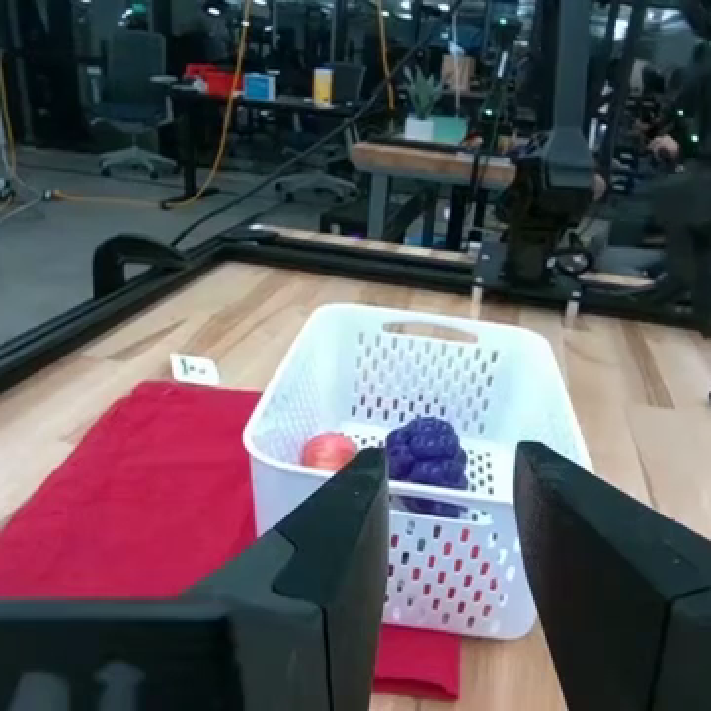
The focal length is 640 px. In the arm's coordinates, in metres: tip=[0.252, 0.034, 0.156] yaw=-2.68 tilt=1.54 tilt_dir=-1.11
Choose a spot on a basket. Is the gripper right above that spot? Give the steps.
Basket: at (386, 366)
Spot straight below the gripper: below the image
Error right in the image ≈ -0.002 m
Error up in the image ≈ 0.330 m
Image right, in the arm's axes = (cos(yaw), sin(yaw)) = (cos(-2.68), sin(-2.68)) = (-0.895, -0.445)
Image up, in the arm's axes = (-sin(yaw), cos(yaw)) = (0.445, -0.895)
Move = error right × image right + error up × image up = -0.002 × (-0.895, -0.445) + 0.330 × (0.445, -0.895) = (0.149, -0.294) m
Target = tip + move = (0.252, 0.034) + (0.149, -0.294) = (0.401, -0.260) m
Length of the move = √(0.149² + (-0.294)²) = 0.330 m
Lined up (within 0.02 m)? 0.330 ≥ 0.02, so no
